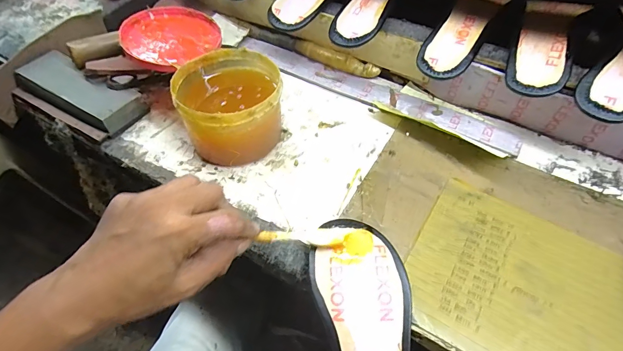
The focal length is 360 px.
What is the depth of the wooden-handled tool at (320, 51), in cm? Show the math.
Edges: (249, 30), (379, 74)
True size across the view: about 20.7 cm
Apparent size = sqrt((379 - 249)^2 + (74 - 30)^2) = 137 px
Depth = focal length * true size / apparent size = 360 * 20.7 / 137 = 54.4 cm
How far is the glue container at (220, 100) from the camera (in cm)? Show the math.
Edges: (226, 49), (226, 166)
True size across the view: about 13.9 cm
Apparent size = 166 - 49 = 117 px
Depth = focal length * true size / apparent size = 360 * 13.9 / 117 = 42.8 cm
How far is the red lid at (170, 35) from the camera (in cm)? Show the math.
Edges: (118, 39), (221, 39)
True size across the view: about 13.0 cm
Apparent size = 221 - 118 = 103 px
Depth = focal length * true size / apparent size = 360 * 13.0 / 103 = 45.4 cm
